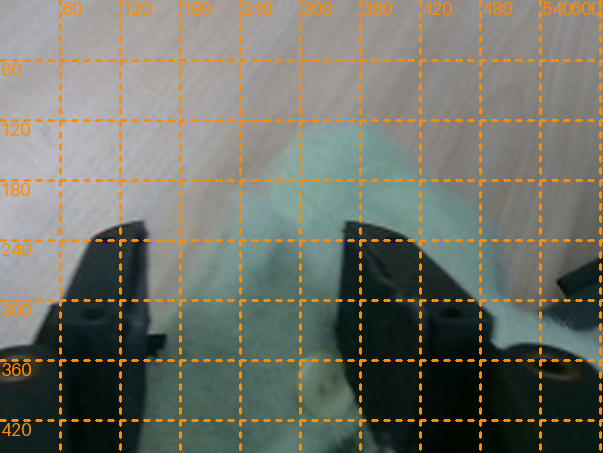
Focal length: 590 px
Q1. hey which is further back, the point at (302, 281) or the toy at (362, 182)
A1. toy at (362, 182)

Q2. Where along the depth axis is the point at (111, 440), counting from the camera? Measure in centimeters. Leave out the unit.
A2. 7.0

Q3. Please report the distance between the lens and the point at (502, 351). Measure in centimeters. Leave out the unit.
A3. 7.2

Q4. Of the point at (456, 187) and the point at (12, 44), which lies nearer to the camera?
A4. point at (12, 44)

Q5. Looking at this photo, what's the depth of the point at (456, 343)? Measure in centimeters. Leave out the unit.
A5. 7.1

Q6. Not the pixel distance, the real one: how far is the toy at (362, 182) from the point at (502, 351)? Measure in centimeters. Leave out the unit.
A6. 7.9

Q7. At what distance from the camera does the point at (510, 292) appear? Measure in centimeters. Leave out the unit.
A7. 18.4

